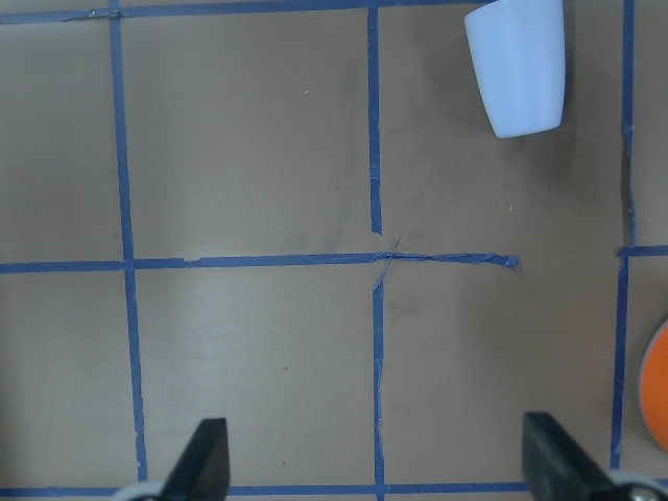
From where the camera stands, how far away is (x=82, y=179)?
18.45 inches

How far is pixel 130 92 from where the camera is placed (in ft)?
1.508

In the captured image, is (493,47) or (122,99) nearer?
(493,47)

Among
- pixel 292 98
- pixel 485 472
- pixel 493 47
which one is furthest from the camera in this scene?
pixel 485 472

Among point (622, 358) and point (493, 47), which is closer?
point (493, 47)

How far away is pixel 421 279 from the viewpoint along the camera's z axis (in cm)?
47.0

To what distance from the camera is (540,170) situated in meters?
0.459

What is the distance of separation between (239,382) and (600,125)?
426 millimetres

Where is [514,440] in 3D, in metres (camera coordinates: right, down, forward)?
(0.179, 0.189, 0.484)

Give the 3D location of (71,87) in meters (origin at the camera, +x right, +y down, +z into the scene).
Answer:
(-0.252, -0.157, 0.461)

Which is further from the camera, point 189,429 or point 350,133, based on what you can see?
point 189,429

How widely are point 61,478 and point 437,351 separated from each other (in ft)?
1.341

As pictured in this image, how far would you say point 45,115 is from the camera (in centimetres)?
46.4

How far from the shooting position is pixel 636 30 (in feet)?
1.459

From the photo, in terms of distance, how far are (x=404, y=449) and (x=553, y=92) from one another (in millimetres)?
358

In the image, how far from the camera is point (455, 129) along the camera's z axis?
45.7cm

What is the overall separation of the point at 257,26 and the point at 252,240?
0.200 m

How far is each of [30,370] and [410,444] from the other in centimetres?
39.1

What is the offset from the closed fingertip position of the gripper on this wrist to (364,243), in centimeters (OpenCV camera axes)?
(1.6, -6.6, 30.8)

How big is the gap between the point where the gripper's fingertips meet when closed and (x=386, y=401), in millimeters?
337

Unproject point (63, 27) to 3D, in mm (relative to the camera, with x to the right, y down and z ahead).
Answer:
(-257, -212, 455)

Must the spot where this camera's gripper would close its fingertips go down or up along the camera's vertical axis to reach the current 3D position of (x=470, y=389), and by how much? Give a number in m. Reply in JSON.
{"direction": "down", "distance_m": 0.079}

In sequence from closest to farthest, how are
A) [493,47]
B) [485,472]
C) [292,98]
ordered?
[493,47], [292,98], [485,472]

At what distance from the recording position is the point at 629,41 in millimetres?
446

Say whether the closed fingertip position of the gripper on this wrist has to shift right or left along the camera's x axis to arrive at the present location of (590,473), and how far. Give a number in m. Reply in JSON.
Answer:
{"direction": "right", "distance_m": 0.046}

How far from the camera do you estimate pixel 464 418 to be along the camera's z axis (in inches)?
18.99

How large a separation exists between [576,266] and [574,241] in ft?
0.080
